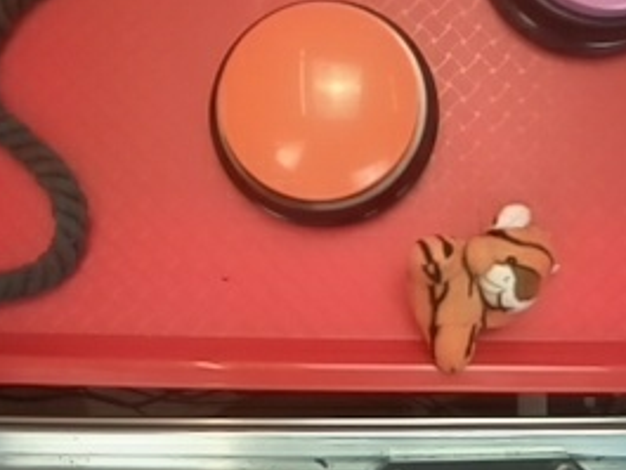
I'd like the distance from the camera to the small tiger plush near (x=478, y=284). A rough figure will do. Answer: 11 inches
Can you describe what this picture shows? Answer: A red tray holds a large orange button, a small tiger plush, a dark gray rope and part of a purple button at the corner.
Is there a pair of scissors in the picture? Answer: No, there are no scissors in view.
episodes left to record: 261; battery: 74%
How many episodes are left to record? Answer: There are 261 episodes left to record.
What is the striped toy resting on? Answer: A red tray
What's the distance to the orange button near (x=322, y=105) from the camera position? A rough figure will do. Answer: 11 inches
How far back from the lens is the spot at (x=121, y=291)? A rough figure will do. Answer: 13 inches
